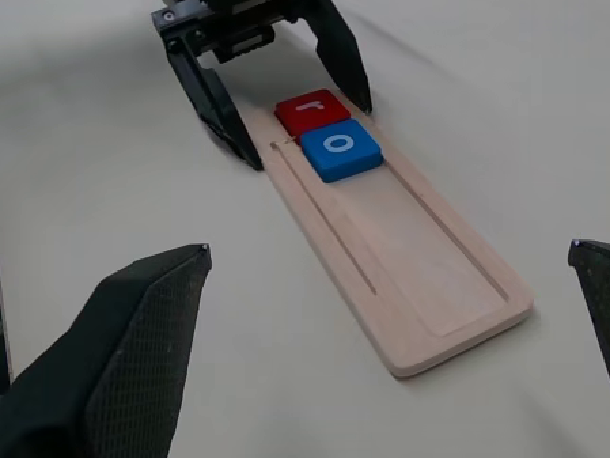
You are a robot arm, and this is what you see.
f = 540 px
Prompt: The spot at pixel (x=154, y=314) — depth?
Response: 7.6 centimetres.

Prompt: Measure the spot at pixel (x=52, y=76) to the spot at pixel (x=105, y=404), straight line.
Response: 32.5 centimetres.

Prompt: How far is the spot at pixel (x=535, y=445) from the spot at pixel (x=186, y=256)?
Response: 13.1 centimetres.

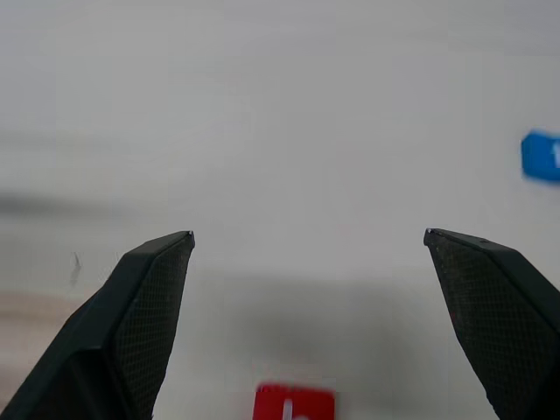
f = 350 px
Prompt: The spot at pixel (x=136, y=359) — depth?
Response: 6.4 centimetres.

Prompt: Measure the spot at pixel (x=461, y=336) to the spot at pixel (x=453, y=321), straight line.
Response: 0.4 centimetres.

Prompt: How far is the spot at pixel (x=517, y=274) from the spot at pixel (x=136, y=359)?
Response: 7.6 centimetres.

